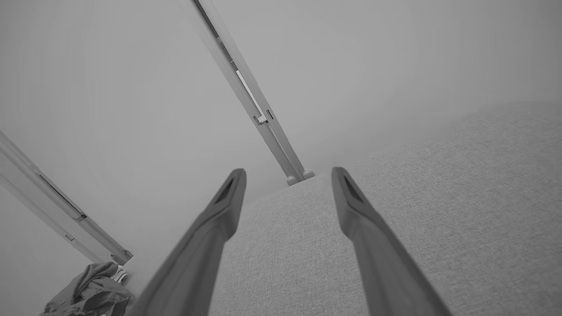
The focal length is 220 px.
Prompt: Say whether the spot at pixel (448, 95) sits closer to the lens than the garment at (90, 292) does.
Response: nope

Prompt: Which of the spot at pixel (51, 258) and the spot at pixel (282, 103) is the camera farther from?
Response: The spot at pixel (51, 258), by depth.

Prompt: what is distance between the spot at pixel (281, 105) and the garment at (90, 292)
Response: Roughly 65.2 cm.

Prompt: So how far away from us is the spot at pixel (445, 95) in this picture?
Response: About 64.9 cm from the camera.

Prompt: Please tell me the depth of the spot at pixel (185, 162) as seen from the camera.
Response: Estimated at 84.3 cm.

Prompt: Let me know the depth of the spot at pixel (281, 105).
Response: Roughly 70.9 cm from the viewpoint.

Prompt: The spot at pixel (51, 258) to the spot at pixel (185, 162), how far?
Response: roughly 70.0 cm

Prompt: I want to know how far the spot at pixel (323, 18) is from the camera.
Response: I'd say 59.4 cm.

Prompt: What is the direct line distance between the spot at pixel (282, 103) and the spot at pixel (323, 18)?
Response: My estimate is 26.3 cm.

